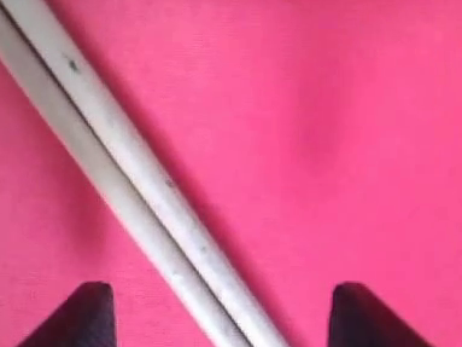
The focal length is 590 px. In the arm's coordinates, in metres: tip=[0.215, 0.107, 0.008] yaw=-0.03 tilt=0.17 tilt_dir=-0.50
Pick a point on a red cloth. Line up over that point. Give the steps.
Red cloth: at (416, 110)
Going straight down, the gripper lands at: (213, 279)
Error right in the image ≈ 0.045 m
Error up in the image ≈ 0.037 m
Image right, in the arm's axes = (cos(yaw), sin(yaw)) = (cos(-0.03), sin(-0.03)) = (1.000, -0.030)
Image up, in the arm's axes = (-sin(yaw), cos(yaw)) = (0.030, 1.000)
Move = error right × image right + error up × image up = 0.045 × (1.000, -0.030) + 0.037 × (0.030, 1.000) = (0.046, 0.036) m
Target = tip + move = (0.215, 0.107) + (0.046, 0.036) = (0.261, 0.143) m
Length of the move = √(0.046² + 0.036²) = 0.058 m
Lined up before the move (within 0.02 m)? 0.058 ≥ 0.02, so no
